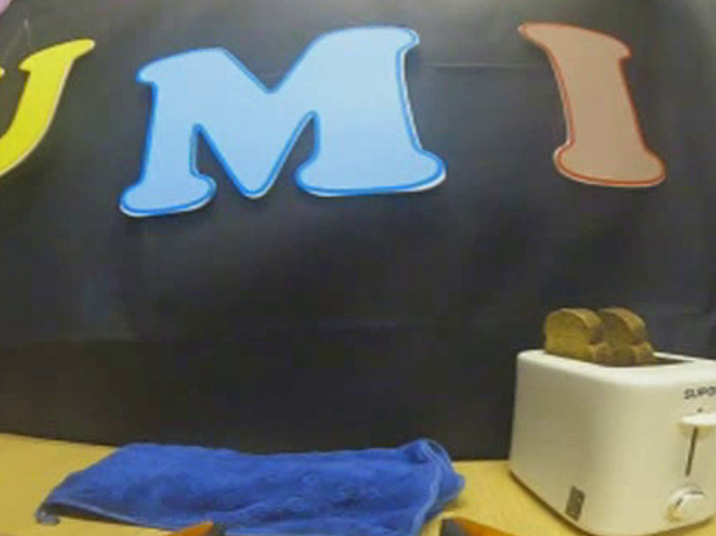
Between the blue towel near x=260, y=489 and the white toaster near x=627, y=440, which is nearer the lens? That's the white toaster.
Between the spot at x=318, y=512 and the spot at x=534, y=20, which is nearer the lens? That's the spot at x=318, y=512.
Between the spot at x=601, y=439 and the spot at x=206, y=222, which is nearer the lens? That's the spot at x=601, y=439.
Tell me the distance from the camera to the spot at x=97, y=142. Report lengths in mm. Somewhere near 610 mm.
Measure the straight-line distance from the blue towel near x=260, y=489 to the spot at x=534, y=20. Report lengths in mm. Looks like 657 mm.
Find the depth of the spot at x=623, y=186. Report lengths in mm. Looks like 540 mm.
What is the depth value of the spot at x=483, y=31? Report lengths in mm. That's 580 mm.
